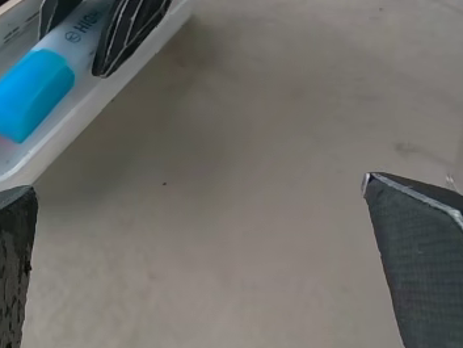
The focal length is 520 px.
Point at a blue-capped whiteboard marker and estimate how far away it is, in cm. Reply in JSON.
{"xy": [22, 97], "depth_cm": 21.6}
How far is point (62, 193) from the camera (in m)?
0.215
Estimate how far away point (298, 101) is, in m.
0.275
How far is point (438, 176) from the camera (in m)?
0.255
